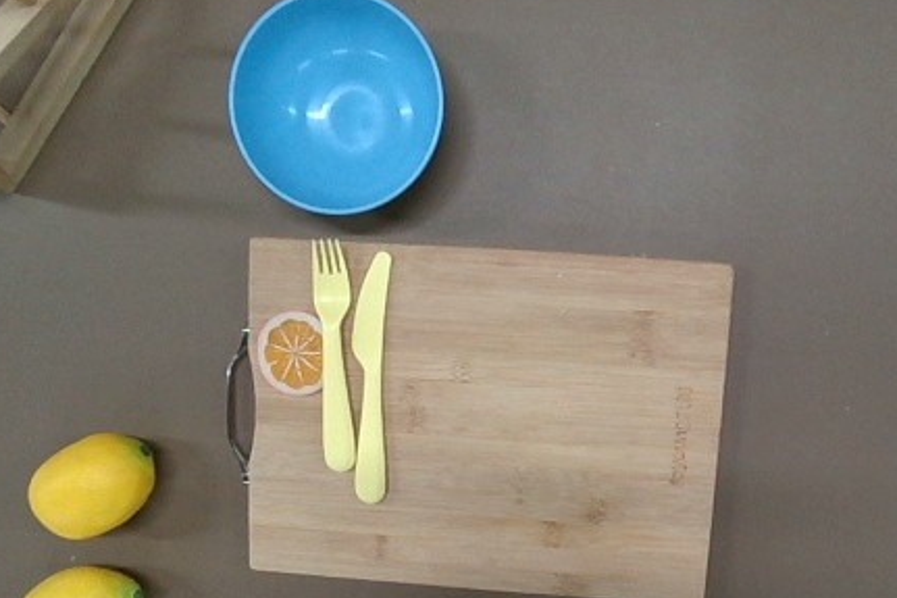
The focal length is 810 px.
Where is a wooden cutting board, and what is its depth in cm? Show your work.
Pixel: (554, 380)
Edges: (256, 402), (719, 435)
Size in the image = sqrt((719 - 256)^2 + (435 - 402)^2) = 464 px
True size ≈ 32.1 cm
Depth = focal length * true size / size in the image = 810 * 32.1 / 464 = 56.0 cm
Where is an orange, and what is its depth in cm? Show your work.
Pixel: (292, 338)
Edges: (290, 311), (290, 394)
Size in the image = 394 - 311 = 83 px
True size ≈ 5.7 cm
Depth = focal length * true size / size in the image = 810 * 5.7 / 83 = 55.6 cm
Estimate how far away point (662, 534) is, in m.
0.56
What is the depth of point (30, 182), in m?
0.56
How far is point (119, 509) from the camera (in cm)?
55.1
